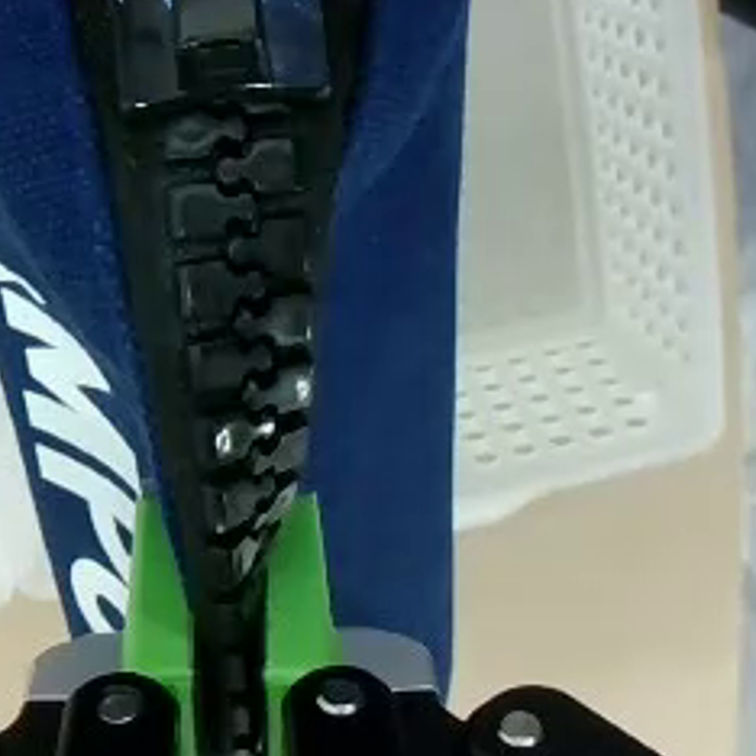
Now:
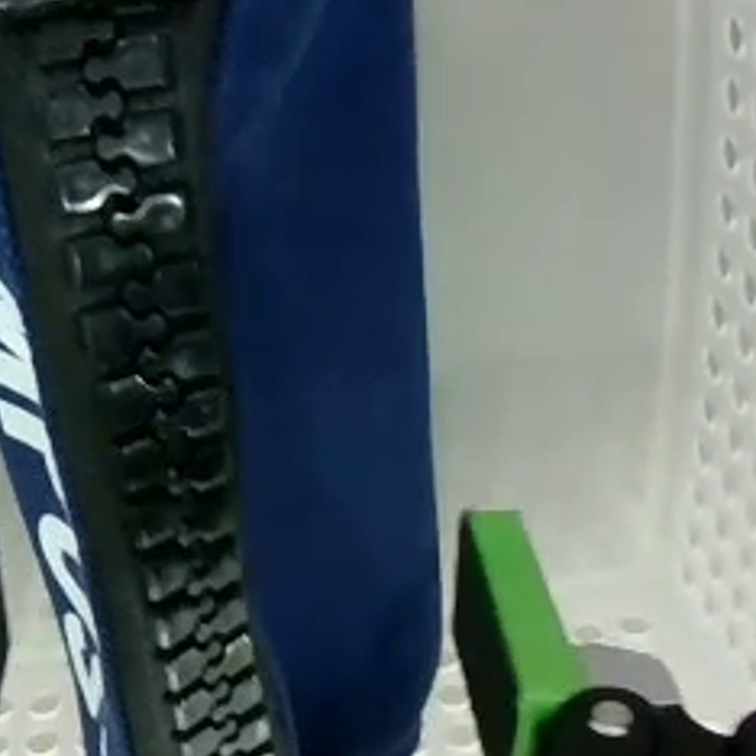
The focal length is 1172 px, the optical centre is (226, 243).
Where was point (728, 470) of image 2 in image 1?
[621, 201]
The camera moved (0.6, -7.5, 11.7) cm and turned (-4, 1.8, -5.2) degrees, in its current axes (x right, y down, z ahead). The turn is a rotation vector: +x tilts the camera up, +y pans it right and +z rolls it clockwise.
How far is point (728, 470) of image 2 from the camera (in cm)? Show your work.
Match in image 1: (621, 201)
Lens distortion: too large to triangulate
Depth by eye ≈ 22.9 cm
